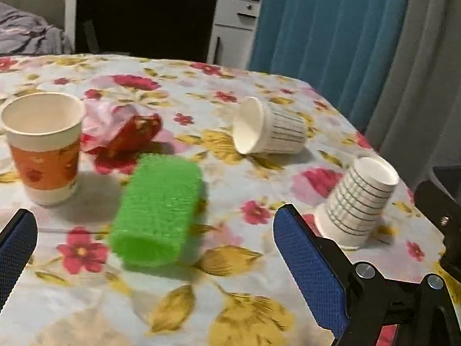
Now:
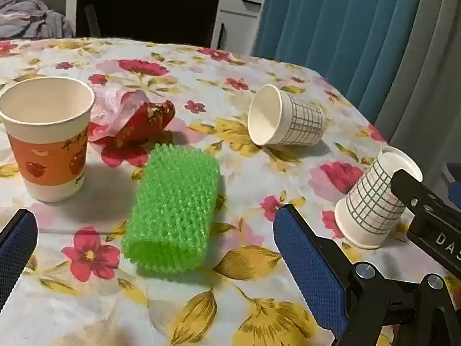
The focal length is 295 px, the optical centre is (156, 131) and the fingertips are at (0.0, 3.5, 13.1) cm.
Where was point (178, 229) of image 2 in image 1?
[161, 229]
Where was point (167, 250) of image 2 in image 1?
[151, 248]
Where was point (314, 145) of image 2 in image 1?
[297, 153]
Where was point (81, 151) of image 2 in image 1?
[74, 158]
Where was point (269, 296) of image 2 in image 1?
[245, 291]
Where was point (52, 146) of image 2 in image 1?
[49, 154]
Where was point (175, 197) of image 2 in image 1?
[158, 201]
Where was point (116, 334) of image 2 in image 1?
[102, 320]
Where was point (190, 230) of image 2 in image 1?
[173, 230]
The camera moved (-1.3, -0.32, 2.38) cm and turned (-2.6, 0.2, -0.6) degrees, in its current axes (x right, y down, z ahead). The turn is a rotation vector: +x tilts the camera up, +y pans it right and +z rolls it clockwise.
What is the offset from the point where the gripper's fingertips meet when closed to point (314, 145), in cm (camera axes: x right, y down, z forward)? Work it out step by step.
In image 1: (297, 153)
Lens distortion: too large to triangulate
Estimated depth ≈ 31.4 cm
Right of the camera ≈ 18.8 cm
Down from the camera ≈ 1.7 cm
Offset = (right, down, depth) − fingertips = (18.8, 1.7, 31.4) − (0.0, 3.5, 13.1) = (18.8, -1.8, 18.3) cm
Is that point where the fingertips would close? no
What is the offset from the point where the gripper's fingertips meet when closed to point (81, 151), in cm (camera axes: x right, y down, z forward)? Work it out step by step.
In image 1: (74, 158)
Lens distortion: small
With the camera's turn undone = (74, 158) rotated by (2.6, -0.2, 0.6) degrees = (73, 144)
Disparity in x = 73 − 81 = -8 px, too small to triangulate
Estimated depth ≈ 20.5 cm
Right of the camera = (x − centre x) × depth / focal length = (81 − 156) × 20.5 / 295 = -5.2 cm
Down from the camera = (y − centre y) × depth / focal length = (151 − 131) × 20.5 / 295 = 1.4 cm
Offset = (right, down, depth) − fingertips = (-5.2, 1.4, 20.5) − (0.0, 3.5, 13.1) = (-5.2, -2.1, 7.4) cm
Is that point where the fingertips would close? no
